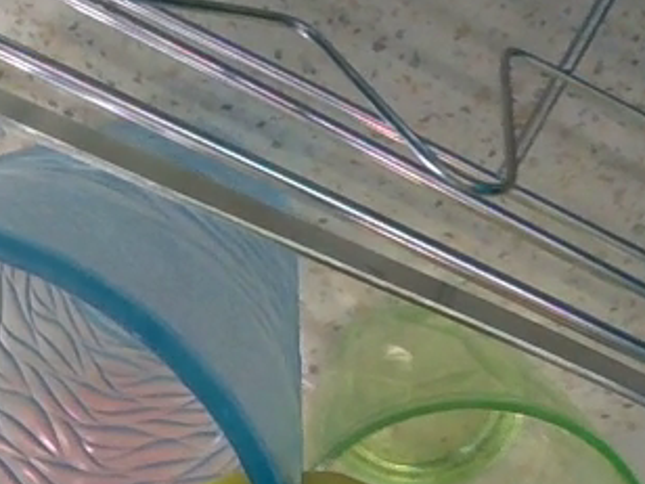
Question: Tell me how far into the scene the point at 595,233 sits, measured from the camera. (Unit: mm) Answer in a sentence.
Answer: The point at 595,233 sits about 221 mm away.

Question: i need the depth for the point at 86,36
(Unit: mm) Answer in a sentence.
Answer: I'd say 205 mm.

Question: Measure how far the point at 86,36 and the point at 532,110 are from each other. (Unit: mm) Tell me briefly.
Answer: Roughly 116 mm.

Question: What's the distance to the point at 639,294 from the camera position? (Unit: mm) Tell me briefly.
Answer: About 226 mm from the camera.

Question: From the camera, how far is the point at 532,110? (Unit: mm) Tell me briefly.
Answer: Roughly 212 mm.

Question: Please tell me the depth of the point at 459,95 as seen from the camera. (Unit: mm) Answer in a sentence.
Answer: It's about 211 mm away.

